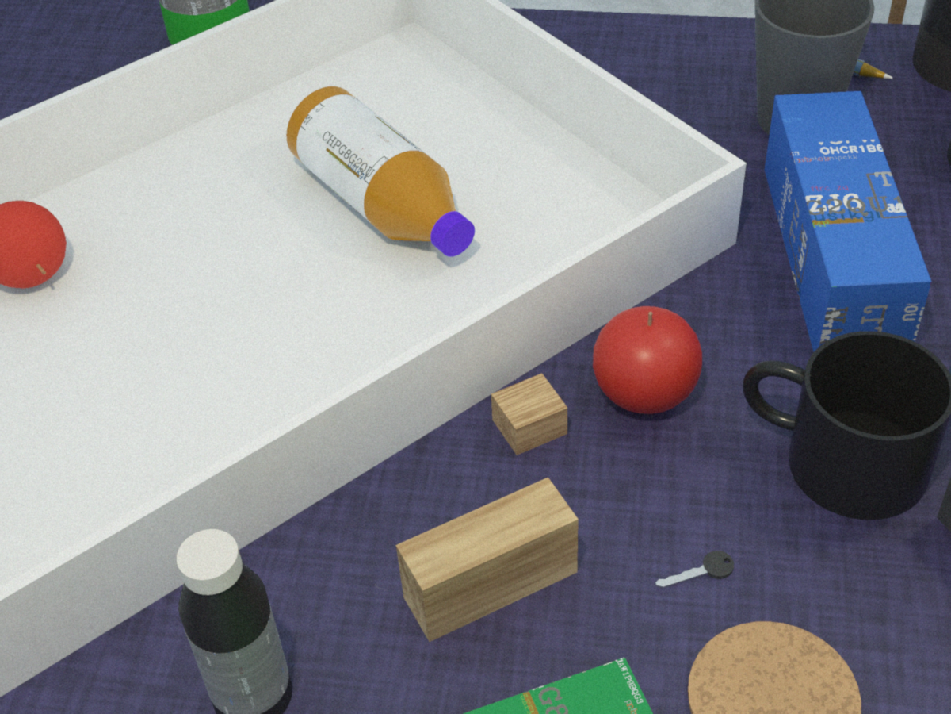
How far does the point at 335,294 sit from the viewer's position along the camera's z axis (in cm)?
97.9

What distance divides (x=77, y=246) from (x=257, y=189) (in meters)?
0.144

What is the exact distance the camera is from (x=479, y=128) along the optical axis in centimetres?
110.5

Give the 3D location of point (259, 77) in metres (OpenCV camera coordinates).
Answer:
(-0.182, -0.235, 1.142)

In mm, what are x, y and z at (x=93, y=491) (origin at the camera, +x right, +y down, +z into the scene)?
(-244, 86, 865)

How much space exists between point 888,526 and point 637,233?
0.250 metres

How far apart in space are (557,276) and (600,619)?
0.226 metres

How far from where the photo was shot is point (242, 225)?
103.6 cm

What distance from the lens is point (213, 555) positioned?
26.17 inches

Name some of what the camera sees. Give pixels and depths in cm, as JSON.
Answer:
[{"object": "cup", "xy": [807, 55], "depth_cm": 100.7}]

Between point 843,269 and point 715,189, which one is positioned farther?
point 715,189

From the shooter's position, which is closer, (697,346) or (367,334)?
(697,346)

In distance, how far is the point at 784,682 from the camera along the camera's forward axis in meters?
0.750

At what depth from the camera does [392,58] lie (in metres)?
1.179

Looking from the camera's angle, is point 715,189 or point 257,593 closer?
point 257,593

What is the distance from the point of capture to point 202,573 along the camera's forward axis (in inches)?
25.89

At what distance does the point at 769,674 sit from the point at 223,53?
2.170 feet

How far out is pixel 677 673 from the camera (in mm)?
762
